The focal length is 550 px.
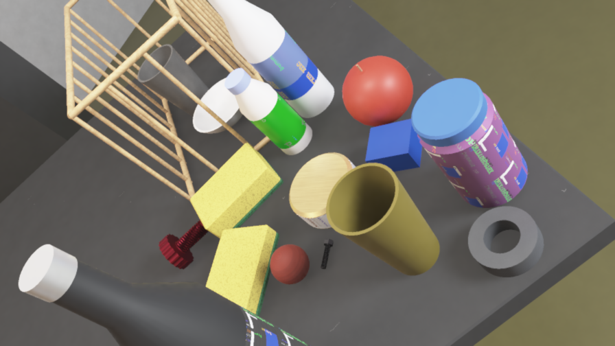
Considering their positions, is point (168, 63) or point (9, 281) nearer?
point (168, 63)

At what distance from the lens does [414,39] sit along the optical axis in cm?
204.3

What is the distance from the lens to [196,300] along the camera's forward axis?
0.39m

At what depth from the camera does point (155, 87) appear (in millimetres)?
856

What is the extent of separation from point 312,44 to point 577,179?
904 mm

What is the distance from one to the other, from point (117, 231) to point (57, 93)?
1.73 meters

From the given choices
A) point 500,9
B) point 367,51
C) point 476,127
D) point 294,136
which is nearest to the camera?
point 476,127

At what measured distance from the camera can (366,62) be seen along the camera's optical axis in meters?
0.62

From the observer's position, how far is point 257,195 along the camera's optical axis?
70.0 cm

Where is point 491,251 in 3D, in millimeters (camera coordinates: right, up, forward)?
(158, -68, 479)

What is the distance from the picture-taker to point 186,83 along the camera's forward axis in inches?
34.25

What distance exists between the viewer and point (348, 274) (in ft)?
1.89

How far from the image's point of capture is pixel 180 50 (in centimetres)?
109.5

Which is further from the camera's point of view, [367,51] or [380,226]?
[367,51]

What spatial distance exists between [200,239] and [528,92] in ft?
4.04

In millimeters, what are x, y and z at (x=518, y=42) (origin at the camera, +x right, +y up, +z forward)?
(666, 411, 1751)

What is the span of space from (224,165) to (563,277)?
1.413 feet

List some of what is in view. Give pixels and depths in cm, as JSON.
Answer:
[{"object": "can", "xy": [317, 187], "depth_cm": 61.9}, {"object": "jar", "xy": [469, 143], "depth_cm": 44.8}, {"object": "block", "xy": [395, 146], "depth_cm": 59.3}]
